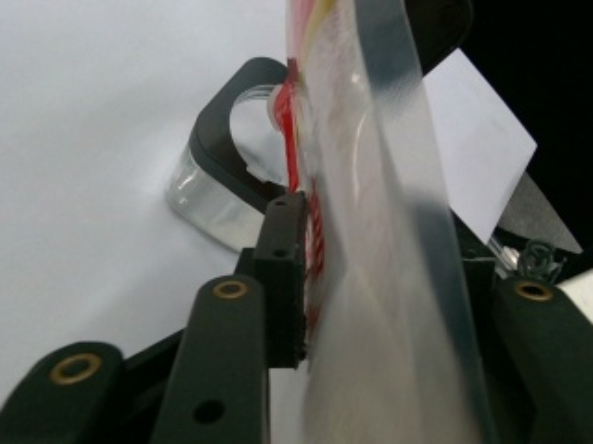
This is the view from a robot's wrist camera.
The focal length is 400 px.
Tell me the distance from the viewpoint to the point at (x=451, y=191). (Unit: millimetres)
365 millimetres.

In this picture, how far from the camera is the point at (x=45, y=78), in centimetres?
23.8 centimetres.

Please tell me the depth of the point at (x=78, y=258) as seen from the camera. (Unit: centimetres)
21.9 centimetres.

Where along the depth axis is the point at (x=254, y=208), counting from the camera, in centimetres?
19.4 centimetres.

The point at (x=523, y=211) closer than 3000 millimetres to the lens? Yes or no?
Yes.

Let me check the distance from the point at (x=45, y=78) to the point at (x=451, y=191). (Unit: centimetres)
32.0 centimetres.

